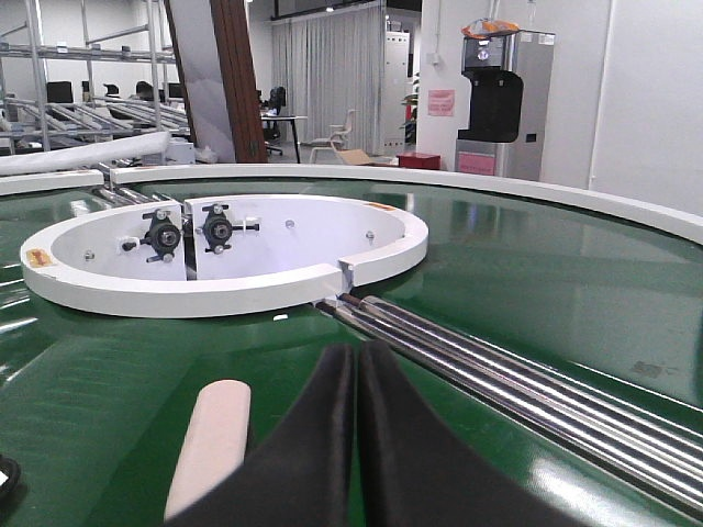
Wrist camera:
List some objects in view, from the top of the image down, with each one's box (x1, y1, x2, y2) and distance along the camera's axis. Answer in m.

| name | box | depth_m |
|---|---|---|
| black plastic part | [202, 205, 233, 253] | 1.130 |
| black plastic part | [142, 212, 181, 262] | 1.052 |
| metal rod | [358, 296, 703, 481] | 0.568 |
| metal rod | [325, 303, 703, 517] | 0.380 |
| black plastic part | [0, 456, 21, 500] | 0.364 |

